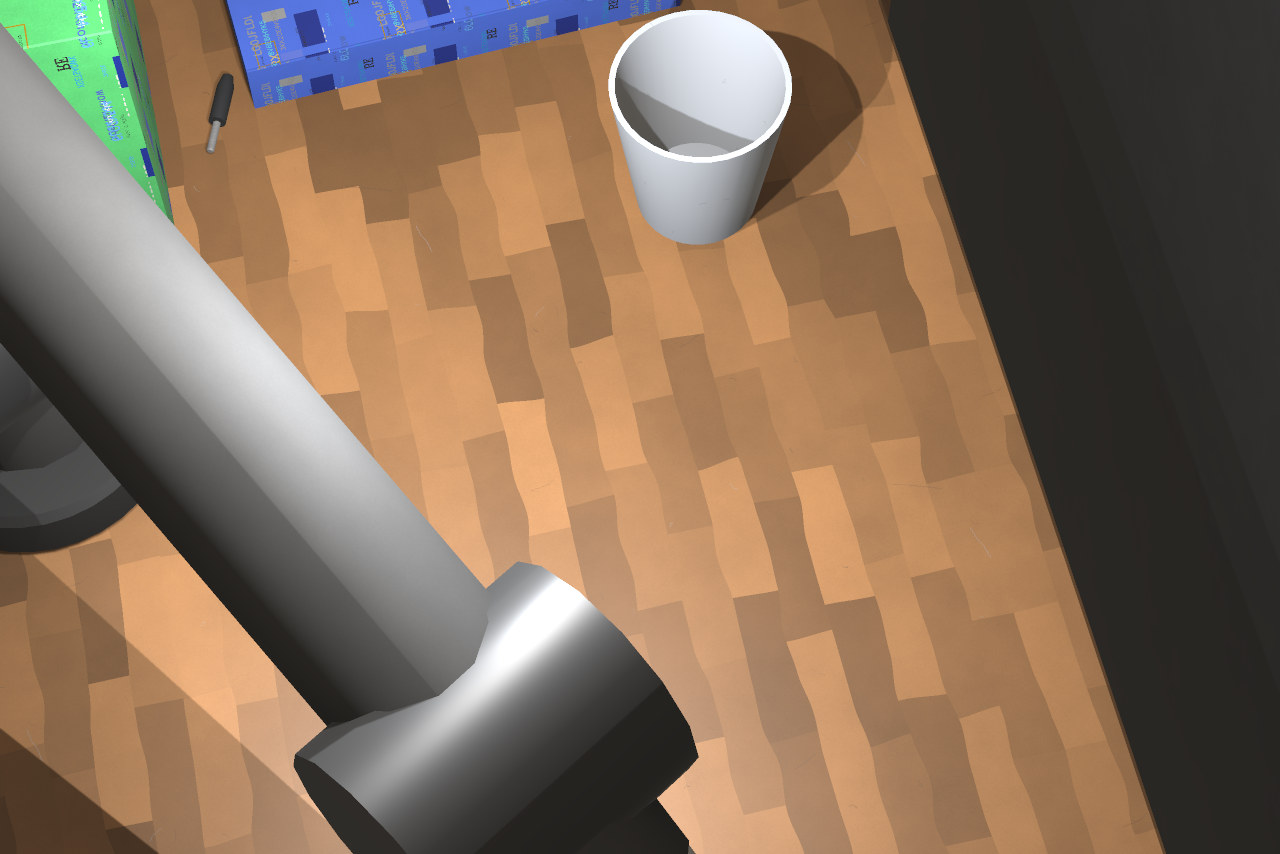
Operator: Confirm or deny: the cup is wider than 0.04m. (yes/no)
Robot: yes
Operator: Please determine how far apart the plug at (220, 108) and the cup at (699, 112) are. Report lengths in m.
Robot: The plug at (220, 108) and the cup at (699, 112) sit about 0.25m from each other.
